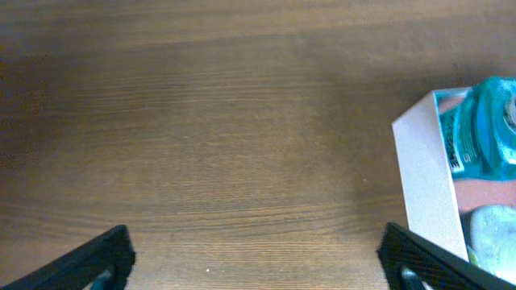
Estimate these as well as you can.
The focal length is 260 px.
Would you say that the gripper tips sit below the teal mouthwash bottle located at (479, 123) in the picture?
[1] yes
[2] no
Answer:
[1]
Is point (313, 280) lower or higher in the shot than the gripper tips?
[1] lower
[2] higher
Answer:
[1]
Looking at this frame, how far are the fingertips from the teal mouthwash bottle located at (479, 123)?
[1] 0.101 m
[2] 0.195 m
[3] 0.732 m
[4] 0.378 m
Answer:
[2]
